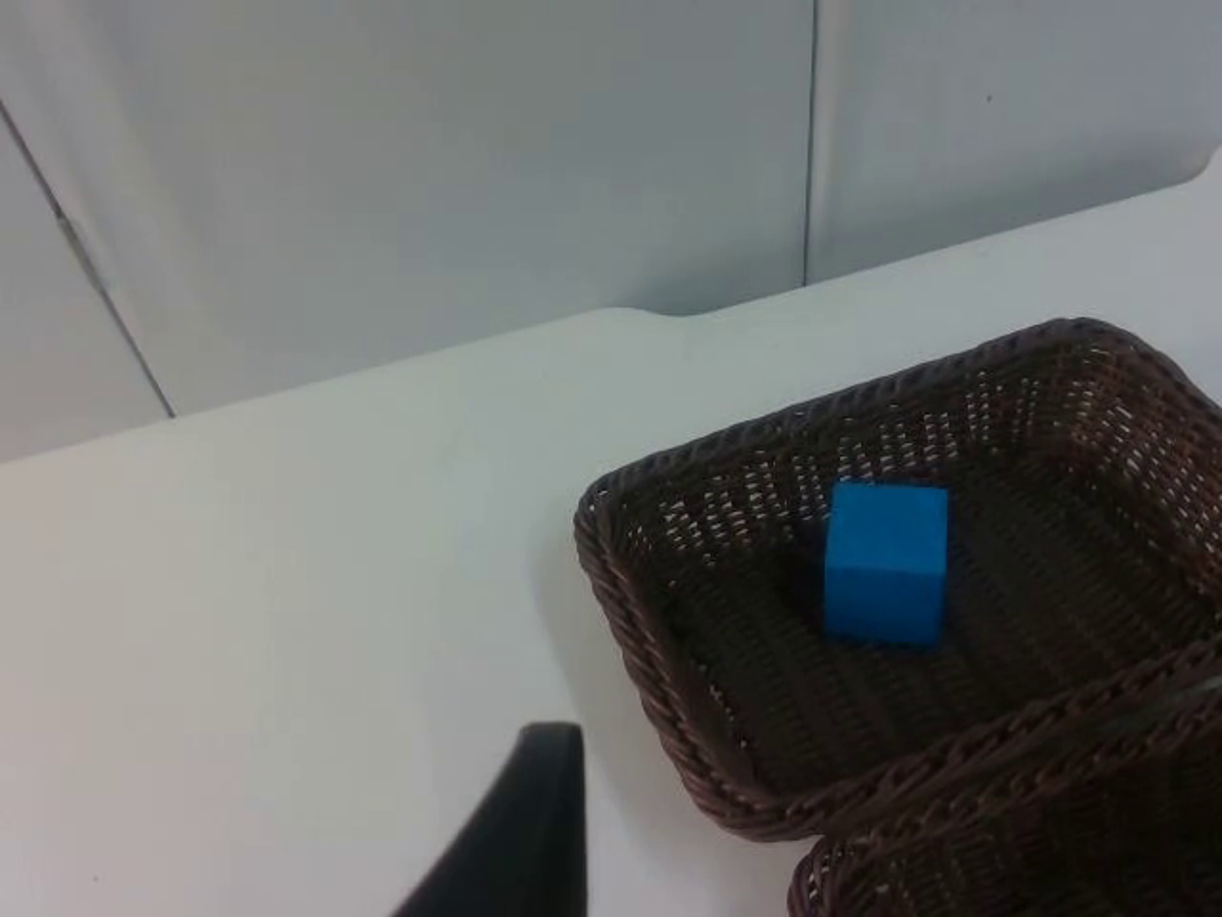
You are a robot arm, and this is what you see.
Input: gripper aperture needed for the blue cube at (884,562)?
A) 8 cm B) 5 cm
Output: B
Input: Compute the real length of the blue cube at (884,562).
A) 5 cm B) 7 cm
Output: B
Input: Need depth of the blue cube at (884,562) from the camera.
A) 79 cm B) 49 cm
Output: B
